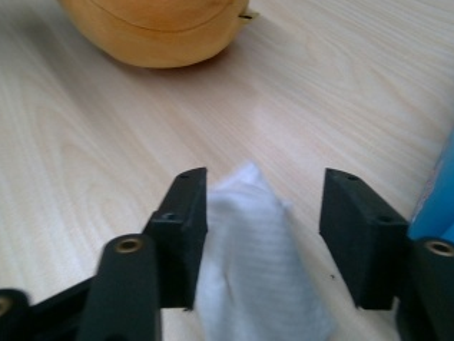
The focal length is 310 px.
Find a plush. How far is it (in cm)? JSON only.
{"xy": [158, 32], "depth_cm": 17.2}
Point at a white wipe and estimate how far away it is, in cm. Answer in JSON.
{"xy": [258, 301], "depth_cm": 11.5}
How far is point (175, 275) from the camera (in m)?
0.07
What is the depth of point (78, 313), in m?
0.06
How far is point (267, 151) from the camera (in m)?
0.17
